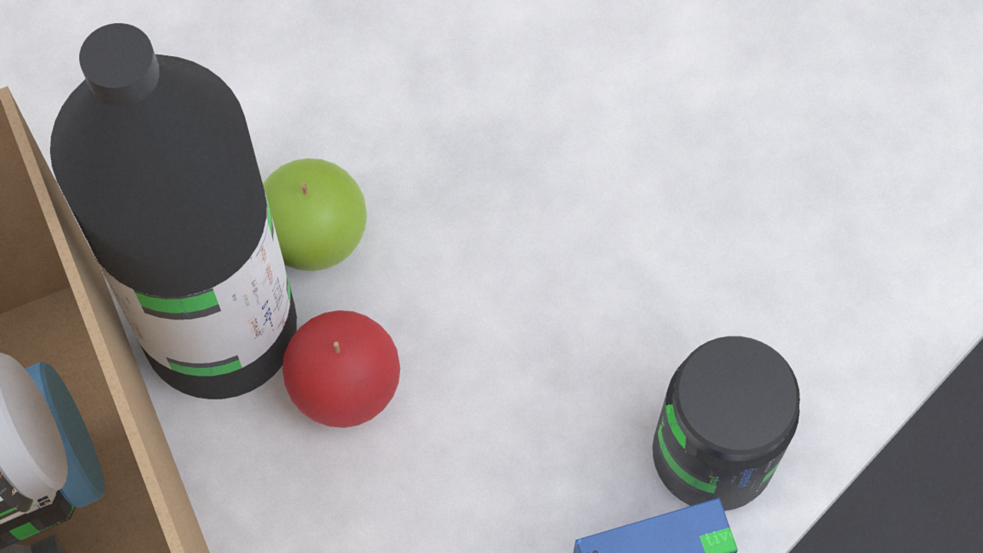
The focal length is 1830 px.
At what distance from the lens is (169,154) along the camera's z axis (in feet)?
2.55

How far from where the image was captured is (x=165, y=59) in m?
0.79

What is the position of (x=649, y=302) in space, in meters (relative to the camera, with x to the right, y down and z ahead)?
(0.089, 0.015, 1.037)

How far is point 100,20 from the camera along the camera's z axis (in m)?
1.10

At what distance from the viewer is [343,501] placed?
3.256 ft

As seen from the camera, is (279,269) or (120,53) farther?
(279,269)

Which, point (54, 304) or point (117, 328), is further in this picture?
point (54, 304)

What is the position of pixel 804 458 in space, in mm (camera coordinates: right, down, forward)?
(171, 100, 1003)

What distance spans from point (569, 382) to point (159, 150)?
0.33 meters

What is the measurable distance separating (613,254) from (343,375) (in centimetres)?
18.3

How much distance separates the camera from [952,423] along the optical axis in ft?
6.00

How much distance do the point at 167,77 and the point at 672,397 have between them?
310mm

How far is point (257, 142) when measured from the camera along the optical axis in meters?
1.07

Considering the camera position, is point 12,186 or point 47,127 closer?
point 12,186

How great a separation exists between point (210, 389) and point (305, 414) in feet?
0.19

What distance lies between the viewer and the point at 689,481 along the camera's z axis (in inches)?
37.42

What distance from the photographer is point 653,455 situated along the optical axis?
3.254 feet
